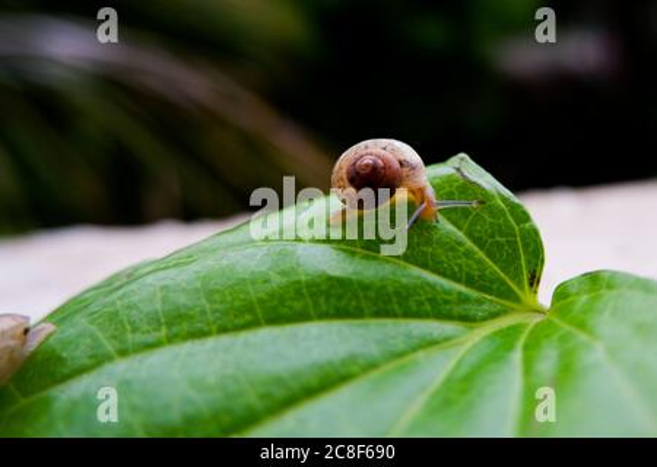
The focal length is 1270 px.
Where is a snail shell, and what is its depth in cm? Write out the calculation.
Pixel: (383, 172)
Endpoints: (336, 165), (428, 183)
Size in the image = √((428 - 336)² + (183 - 165)²) = 94 px
Actual size ≈ 1.2 cm
Depth = focal length × actual size / size in the image = 1270 × 1.2 / 94 = 16.2 cm
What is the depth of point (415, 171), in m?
0.168
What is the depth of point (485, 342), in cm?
14.4
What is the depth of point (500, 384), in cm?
13.5
